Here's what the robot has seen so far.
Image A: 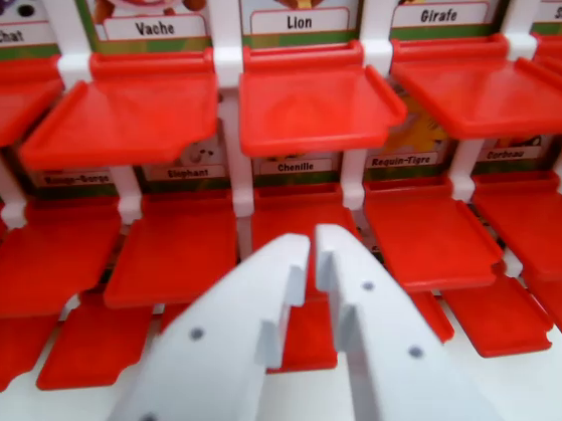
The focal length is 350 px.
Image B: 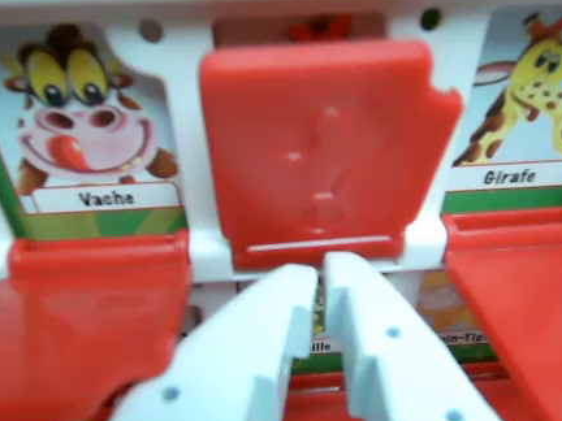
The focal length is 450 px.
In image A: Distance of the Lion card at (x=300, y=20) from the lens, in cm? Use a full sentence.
The camera sees the Lion card at (x=300, y=20) at a depth of 7.4 cm.
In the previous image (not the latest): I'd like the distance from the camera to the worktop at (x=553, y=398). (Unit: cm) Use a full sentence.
The distance from the camera to the worktop at (x=553, y=398) is 14.5 cm.
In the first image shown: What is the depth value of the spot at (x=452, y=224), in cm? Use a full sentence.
The z-distance from the camera to the spot at (x=452, y=224) is 9.2 cm.
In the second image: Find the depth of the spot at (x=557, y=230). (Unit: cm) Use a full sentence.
The spot at (x=557, y=230) sits 6.7 cm from the camera.
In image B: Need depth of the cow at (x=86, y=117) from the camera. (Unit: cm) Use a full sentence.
From where the picture was taken, the cow at (x=86, y=117) is about 6.0 cm away.
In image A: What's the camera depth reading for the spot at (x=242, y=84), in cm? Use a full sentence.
From the look of it, the spot at (x=242, y=84) is 6.7 cm from the camera.
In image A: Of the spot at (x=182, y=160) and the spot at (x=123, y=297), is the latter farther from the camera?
no
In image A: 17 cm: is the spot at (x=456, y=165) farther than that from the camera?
no
